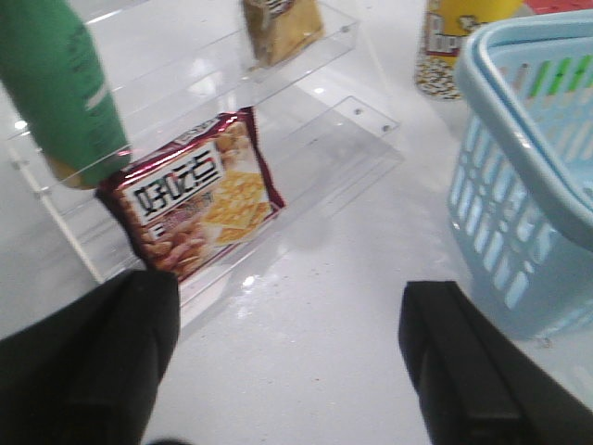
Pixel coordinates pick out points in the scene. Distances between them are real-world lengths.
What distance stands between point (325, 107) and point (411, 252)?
242 millimetres

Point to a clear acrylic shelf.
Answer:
[306,121]

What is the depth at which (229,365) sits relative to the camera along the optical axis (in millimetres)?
380

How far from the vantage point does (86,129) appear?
1.103 ft

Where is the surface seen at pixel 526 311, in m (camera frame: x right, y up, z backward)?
(0.178, -0.085, -0.356)

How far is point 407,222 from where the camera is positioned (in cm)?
47.4

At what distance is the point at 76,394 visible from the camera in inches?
2.81

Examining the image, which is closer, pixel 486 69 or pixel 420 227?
pixel 486 69

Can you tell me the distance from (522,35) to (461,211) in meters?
0.16

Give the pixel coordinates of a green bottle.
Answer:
[60,88]

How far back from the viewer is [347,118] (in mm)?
582

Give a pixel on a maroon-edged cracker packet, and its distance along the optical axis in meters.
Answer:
(195, 205), 0.384 meters

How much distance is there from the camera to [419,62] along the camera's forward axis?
59.2 centimetres

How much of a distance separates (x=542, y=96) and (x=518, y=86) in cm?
3.2

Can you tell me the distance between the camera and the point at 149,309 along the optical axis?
0.10 meters

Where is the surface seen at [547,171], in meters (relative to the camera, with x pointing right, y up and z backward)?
(0.143, 0.017, -0.262)

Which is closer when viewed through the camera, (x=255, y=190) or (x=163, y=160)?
(x=163, y=160)

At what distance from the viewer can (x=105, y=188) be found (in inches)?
13.60

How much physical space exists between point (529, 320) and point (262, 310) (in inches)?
8.68
